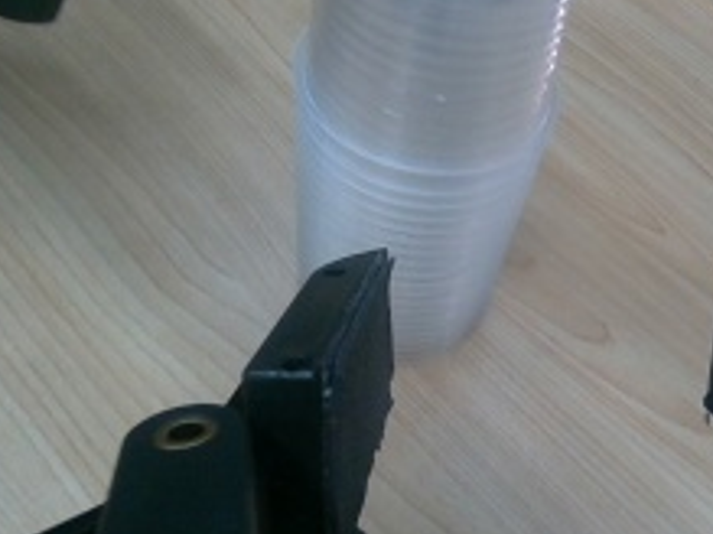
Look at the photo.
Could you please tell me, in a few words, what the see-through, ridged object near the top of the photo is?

A stack of plastic cups

distance from camera to the point at x=340, y=239? In centimeters, please. Format: JSON

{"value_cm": 21.0}

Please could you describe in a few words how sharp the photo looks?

Rather soft and slightly blurry

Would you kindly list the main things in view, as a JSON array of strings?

["stack of clear plastic cups", "black gripper finger", "wood-grain surface"]

From this vantage point, how far off is the cups at x=431, y=115? In centimeters, please. Format: JSON

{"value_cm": 16.3}

Could you estimate how much farther the point at x=402, y=483 is from the camera than the point at x=288, y=454? In centimeters, please. Format: JSON

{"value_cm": 15.3}

